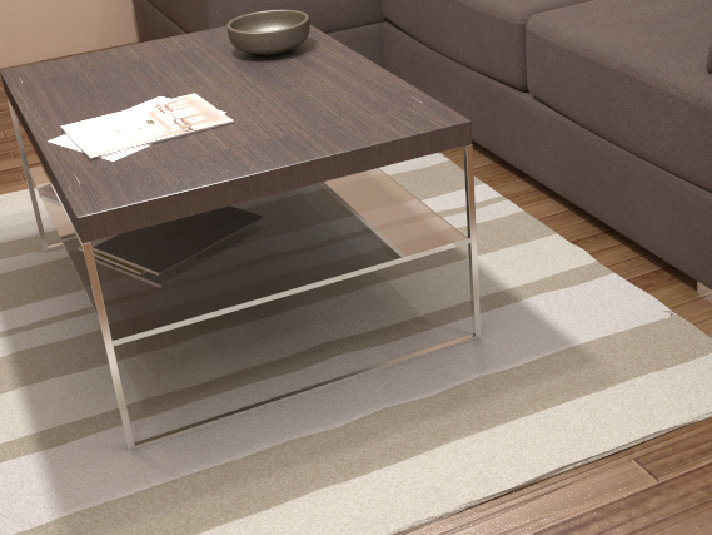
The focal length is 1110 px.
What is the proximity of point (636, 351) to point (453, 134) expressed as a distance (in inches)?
26.2

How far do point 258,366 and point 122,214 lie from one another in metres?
0.62

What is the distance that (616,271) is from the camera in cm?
289

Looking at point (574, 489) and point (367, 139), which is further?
point (367, 139)

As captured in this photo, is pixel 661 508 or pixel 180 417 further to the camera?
pixel 180 417

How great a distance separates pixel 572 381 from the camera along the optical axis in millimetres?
2457

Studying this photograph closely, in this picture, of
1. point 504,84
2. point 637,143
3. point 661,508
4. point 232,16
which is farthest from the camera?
point 232,16

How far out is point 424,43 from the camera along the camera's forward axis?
3758 millimetres

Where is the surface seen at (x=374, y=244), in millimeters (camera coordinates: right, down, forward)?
(43, -52, 2550)

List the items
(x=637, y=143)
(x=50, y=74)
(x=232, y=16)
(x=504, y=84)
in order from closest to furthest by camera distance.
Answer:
(x=637, y=143) < (x=50, y=74) < (x=504, y=84) < (x=232, y=16)

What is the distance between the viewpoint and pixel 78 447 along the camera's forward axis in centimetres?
241

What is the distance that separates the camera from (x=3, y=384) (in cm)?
266

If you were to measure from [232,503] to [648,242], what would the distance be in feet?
4.25

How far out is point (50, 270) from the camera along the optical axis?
317cm

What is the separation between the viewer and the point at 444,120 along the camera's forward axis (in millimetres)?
2403

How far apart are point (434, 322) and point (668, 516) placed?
841 millimetres

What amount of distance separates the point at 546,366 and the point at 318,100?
81 cm

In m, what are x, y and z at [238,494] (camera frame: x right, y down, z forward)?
(-0.23, 0.45, 2.22)

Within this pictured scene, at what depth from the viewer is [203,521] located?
216 centimetres

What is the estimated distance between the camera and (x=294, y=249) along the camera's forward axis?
2.56m

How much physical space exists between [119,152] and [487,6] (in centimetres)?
137

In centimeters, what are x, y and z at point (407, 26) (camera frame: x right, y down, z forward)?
(18, -84, 384)

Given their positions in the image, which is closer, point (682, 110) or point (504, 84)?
point (682, 110)
